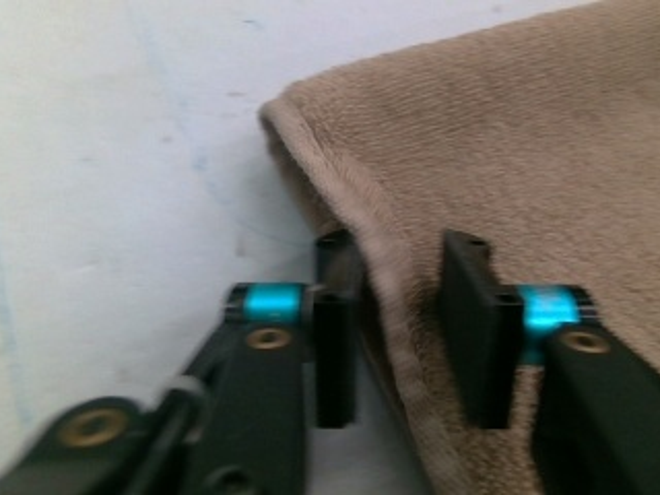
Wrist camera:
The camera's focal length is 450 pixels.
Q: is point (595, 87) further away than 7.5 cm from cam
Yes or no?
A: Yes.
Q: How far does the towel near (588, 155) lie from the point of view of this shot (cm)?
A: ~12.2 cm.
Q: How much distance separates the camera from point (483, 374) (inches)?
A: ~2.9 in.
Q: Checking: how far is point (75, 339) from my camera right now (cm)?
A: ~10.3 cm.
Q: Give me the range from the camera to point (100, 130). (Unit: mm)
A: ~131 mm.
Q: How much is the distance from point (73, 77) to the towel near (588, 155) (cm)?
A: ~15.5 cm.
